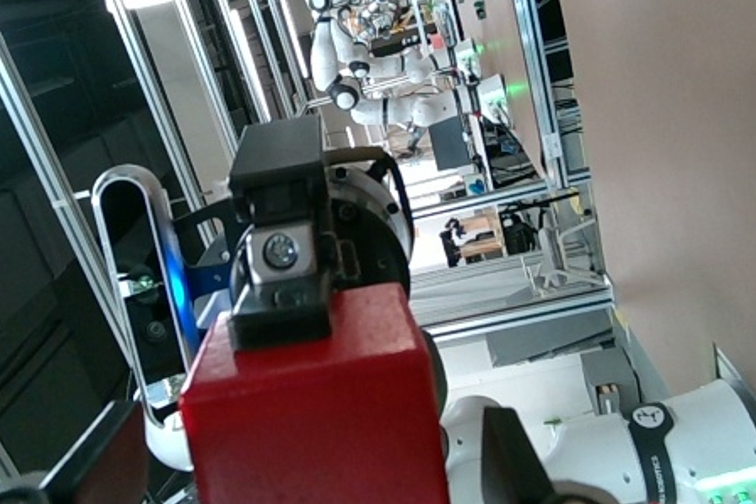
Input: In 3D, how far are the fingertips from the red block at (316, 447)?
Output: Around 0.8 cm, I'd say.
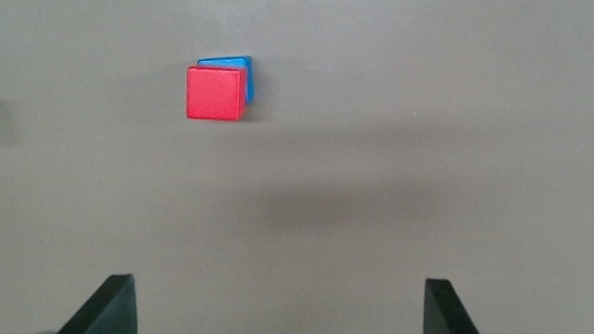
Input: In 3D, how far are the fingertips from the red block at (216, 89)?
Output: Around 31.2 cm, I'd say.
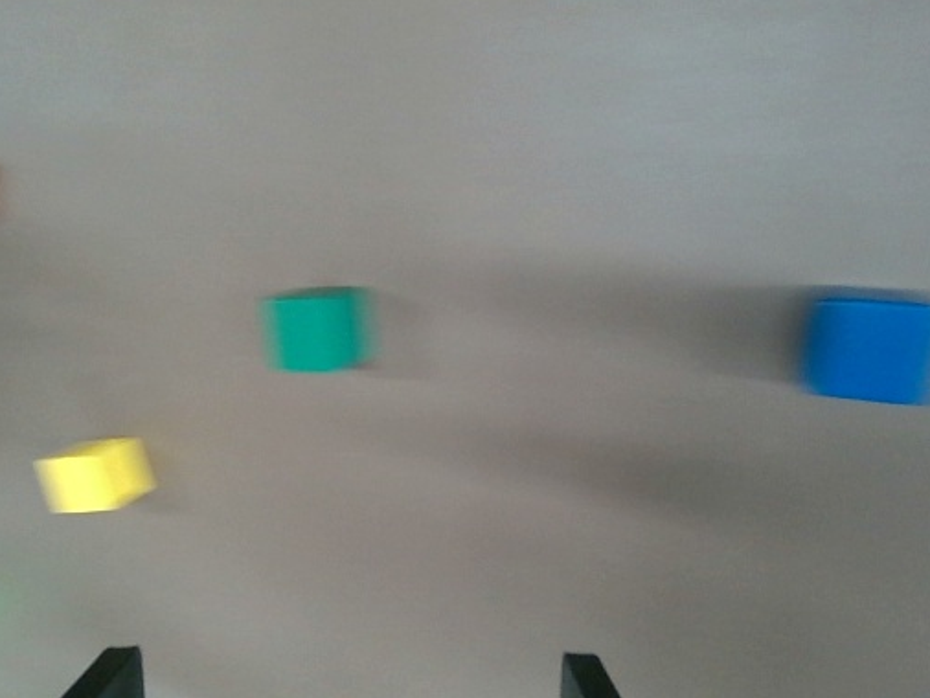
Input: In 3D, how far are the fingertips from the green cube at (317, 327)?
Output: Around 31.5 cm, I'd say.
